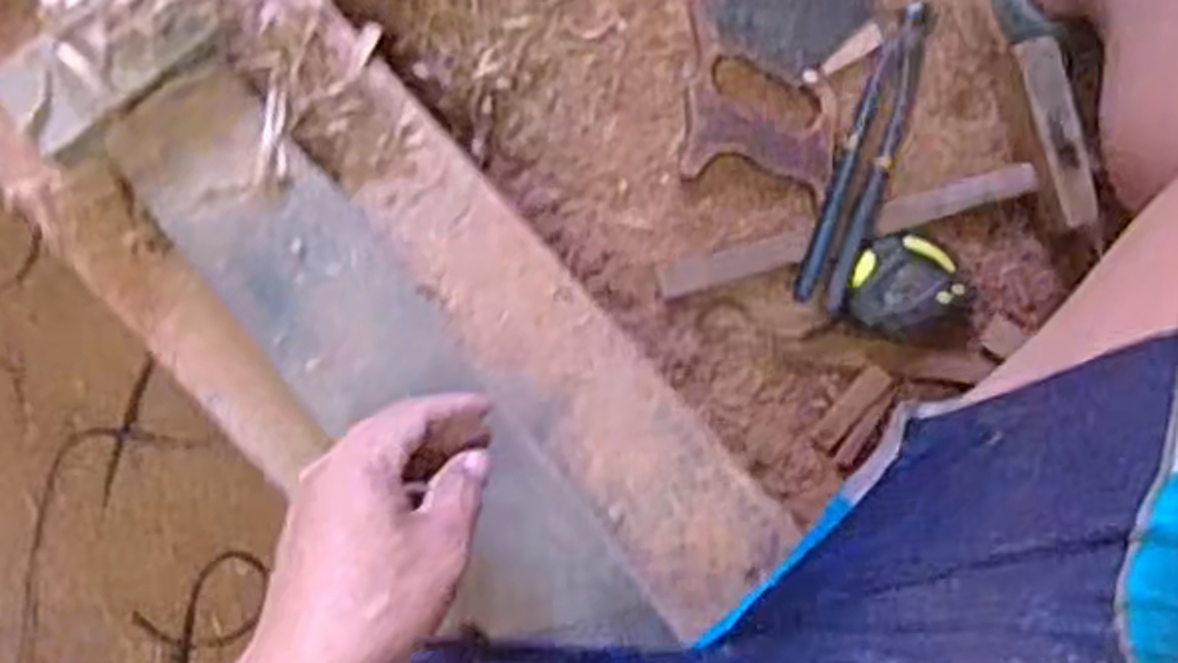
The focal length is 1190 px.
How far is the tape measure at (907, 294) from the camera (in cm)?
84.1
